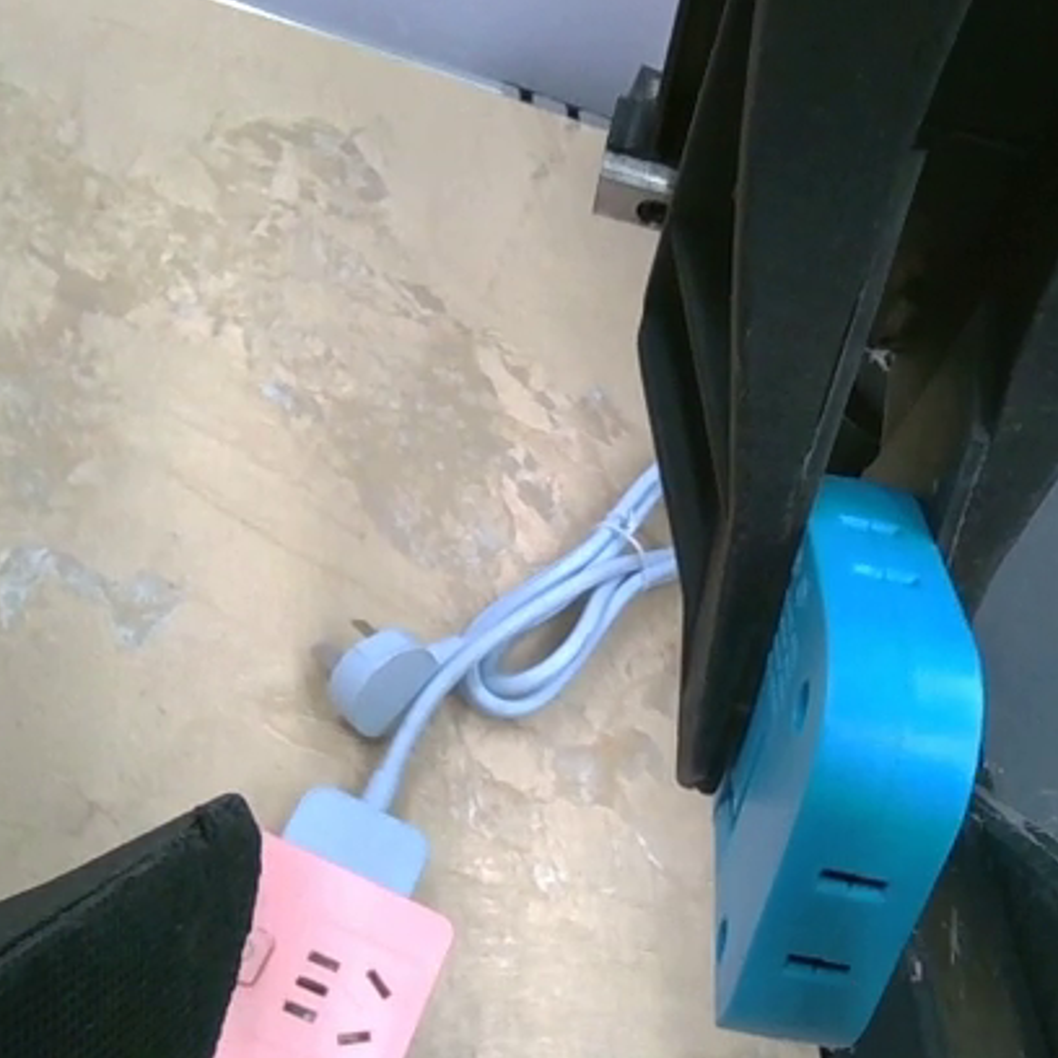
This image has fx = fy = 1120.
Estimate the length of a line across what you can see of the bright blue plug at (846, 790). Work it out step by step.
Actual size: about 6.0 cm
Opposite edges: (766, 1034), (930, 537)
Apparent size = sqrt((930 - 766)^2 + (1034 - 537)^2) = 523 px
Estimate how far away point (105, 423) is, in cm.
40.9
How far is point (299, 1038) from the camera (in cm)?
25.6
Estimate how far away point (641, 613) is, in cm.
47.8
